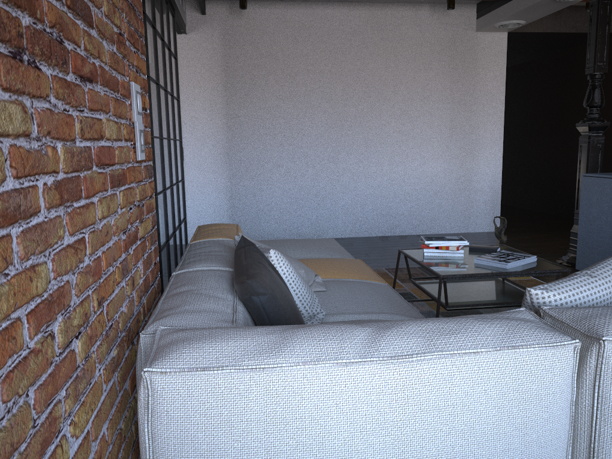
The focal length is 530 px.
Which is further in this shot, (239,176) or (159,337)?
(239,176)

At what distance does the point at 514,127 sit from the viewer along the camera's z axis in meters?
9.19

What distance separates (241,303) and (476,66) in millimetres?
5628

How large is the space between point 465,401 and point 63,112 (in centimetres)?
107

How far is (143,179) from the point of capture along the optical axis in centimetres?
193

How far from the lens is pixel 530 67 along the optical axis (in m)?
8.61

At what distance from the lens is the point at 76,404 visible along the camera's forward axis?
108 cm

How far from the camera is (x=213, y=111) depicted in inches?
239

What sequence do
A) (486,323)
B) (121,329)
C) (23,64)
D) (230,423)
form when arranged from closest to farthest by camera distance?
(23,64), (230,423), (486,323), (121,329)

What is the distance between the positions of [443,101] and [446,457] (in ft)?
18.9

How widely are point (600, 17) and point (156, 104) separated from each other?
3.73 meters

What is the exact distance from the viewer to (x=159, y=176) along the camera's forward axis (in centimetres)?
368

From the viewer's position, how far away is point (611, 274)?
64.4 inches

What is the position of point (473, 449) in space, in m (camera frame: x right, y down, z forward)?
(0.38, 0.49, 1.21)

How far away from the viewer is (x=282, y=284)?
74.8 inches

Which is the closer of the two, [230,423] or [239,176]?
[230,423]

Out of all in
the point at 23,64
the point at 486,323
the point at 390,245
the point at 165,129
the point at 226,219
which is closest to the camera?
the point at 23,64

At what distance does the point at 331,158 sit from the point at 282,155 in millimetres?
588

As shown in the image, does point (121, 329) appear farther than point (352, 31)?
No

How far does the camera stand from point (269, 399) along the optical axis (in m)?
1.16

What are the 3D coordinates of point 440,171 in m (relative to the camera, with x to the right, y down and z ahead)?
(1.65, -0.76, 6.51)

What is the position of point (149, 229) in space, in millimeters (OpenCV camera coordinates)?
(-588, -12, 1985)

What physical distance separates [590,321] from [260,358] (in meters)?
0.84
